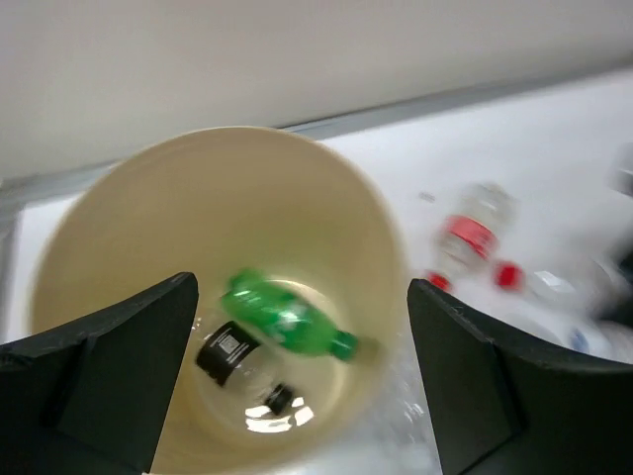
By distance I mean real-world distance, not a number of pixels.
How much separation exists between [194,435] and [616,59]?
2.921ft

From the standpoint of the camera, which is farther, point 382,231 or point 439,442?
point 382,231

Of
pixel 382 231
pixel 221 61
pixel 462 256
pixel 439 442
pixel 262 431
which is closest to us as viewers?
pixel 439 442

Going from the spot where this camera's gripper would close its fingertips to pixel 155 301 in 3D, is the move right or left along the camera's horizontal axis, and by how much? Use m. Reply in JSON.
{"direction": "left", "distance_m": 0.041}

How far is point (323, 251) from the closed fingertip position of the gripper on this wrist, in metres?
0.21

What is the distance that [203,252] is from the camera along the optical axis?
390 millimetres

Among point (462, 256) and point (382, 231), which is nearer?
point (382, 231)

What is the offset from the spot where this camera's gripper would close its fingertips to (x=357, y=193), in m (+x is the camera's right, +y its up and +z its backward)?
(0.036, 0.051, -0.134)

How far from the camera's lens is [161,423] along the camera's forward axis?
12.0 cm

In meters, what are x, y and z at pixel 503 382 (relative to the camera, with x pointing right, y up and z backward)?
(0.036, -0.027, -0.073)

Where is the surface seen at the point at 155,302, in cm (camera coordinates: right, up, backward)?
(-4.7, -1.8, -11.3)

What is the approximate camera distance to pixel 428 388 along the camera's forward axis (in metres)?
0.12

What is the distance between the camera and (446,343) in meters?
0.10

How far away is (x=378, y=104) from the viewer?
0.65 metres

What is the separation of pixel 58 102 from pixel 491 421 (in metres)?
0.60

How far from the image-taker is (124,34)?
445 mm

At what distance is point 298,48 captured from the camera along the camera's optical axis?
51.9 cm

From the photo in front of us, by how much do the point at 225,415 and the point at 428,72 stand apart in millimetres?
567

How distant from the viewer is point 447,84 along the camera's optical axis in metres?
0.65

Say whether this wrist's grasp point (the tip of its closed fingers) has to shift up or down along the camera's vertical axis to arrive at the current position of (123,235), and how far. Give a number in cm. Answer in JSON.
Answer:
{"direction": "up", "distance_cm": 2.2}

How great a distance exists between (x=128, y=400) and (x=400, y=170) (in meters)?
0.53

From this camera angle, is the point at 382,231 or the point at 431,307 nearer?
the point at 431,307

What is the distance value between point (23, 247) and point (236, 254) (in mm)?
348

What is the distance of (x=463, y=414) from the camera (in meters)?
0.09

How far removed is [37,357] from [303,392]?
0.38 meters

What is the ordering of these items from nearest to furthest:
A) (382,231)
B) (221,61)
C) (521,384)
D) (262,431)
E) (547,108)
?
(521,384), (382,231), (262,431), (221,61), (547,108)

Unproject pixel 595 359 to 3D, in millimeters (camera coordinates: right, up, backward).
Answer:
(53, -22, -72)
